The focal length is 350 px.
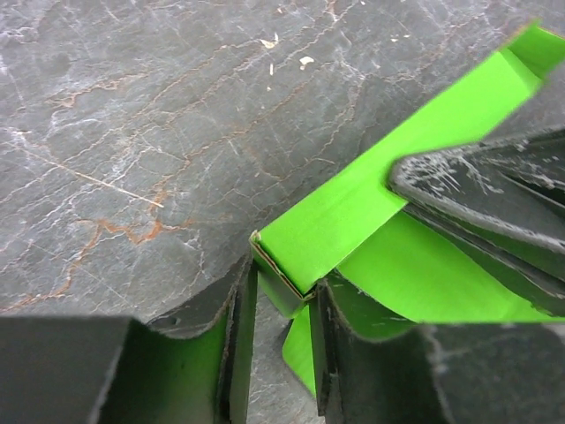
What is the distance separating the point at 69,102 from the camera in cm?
18.0

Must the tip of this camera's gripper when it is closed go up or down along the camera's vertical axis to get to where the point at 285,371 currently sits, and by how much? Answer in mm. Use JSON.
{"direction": "down", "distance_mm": 59}

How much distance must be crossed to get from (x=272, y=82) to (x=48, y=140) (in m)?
0.123

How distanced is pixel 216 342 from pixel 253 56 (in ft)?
0.607

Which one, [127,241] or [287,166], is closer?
[127,241]

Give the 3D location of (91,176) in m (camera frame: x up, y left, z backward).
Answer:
(0.018, 0.099, -0.174)

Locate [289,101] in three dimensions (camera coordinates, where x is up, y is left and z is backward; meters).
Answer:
(0.065, -0.001, -0.203)

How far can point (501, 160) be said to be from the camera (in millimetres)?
116

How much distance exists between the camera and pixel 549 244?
0.333 ft

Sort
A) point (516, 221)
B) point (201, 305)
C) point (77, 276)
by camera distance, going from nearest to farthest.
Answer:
point (201, 305) → point (516, 221) → point (77, 276)

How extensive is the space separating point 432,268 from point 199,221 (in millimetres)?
120

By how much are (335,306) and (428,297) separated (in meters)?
0.102

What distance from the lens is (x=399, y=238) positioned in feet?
0.572

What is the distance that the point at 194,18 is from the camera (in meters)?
0.204

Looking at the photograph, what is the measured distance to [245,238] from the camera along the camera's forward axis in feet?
0.592

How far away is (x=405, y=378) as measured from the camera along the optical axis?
4.0cm

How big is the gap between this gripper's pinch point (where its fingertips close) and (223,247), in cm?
4.2

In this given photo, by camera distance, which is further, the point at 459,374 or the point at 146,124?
the point at 146,124

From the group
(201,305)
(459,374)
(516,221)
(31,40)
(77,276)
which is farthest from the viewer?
(31,40)

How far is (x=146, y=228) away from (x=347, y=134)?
12.3 centimetres

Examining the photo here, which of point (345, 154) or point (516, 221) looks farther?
point (345, 154)

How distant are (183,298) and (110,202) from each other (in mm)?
60

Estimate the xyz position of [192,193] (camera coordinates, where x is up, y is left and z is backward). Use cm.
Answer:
(1.0, 5.0, -18.1)

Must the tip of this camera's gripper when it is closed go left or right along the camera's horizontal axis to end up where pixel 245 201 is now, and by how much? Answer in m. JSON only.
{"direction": "left", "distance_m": 0.020}

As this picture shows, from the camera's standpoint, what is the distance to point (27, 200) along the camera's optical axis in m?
0.166

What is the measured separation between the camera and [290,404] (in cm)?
16.7

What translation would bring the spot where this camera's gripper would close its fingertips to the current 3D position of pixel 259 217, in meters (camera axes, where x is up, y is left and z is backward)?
(0.017, 0.013, -0.035)
